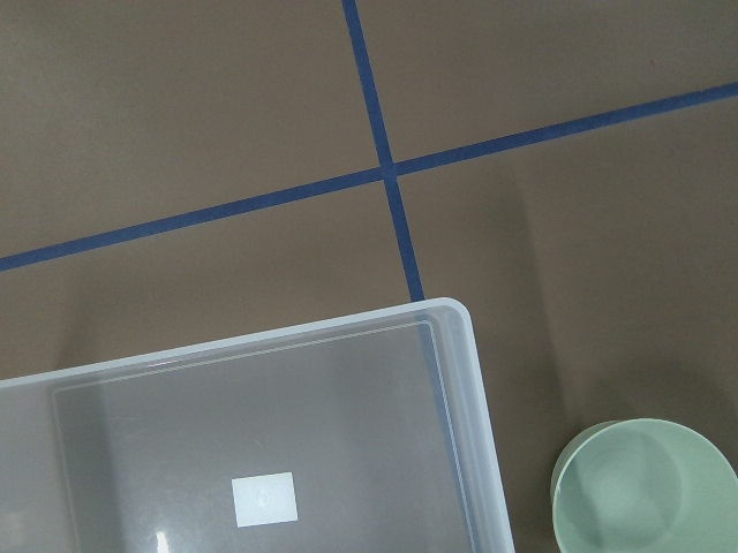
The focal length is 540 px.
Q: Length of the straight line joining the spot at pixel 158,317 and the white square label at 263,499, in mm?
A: Approx. 155 mm
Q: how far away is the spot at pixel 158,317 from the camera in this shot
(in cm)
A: Approx. 40.1 cm
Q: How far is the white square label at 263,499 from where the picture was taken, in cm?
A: Approx. 38.9 cm
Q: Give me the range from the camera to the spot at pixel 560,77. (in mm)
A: Approx. 391 mm
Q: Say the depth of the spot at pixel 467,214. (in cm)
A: Approx. 39.1 cm
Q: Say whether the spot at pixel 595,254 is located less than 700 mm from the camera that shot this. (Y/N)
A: Y
